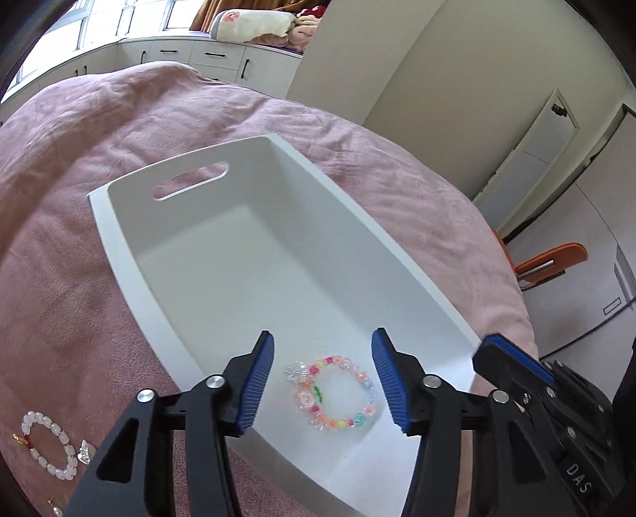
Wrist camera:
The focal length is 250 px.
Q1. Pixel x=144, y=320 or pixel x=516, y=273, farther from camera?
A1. pixel x=516, y=273

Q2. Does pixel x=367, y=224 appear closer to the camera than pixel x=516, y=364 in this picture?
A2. no

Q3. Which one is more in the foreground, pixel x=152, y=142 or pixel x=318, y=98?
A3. pixel x=152, y=142

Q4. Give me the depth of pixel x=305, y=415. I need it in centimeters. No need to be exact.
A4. about 19 centimeters

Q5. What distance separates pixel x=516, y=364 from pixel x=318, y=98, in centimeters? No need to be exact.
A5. about 117 centimeters

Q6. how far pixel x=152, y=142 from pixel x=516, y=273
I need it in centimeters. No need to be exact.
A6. about 105 centimeters

